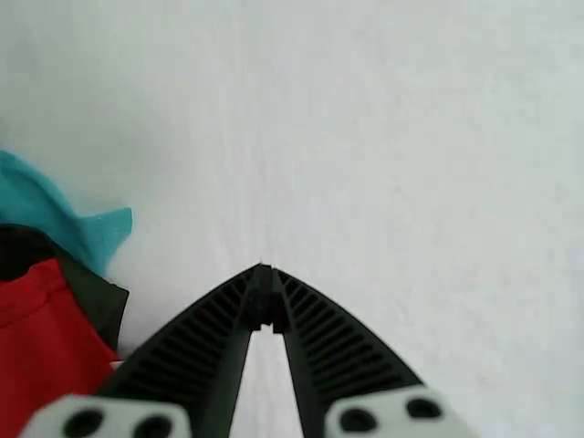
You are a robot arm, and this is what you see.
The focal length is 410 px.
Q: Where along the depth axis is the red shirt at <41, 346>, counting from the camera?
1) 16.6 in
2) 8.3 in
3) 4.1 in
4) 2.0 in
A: 2
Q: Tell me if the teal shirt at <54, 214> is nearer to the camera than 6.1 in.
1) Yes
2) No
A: 2
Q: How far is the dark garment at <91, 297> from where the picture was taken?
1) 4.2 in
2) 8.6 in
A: 2
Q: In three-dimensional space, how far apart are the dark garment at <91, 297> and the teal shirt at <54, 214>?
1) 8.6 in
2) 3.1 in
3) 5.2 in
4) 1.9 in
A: 4
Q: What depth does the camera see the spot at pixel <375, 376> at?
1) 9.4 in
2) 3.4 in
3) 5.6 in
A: 2
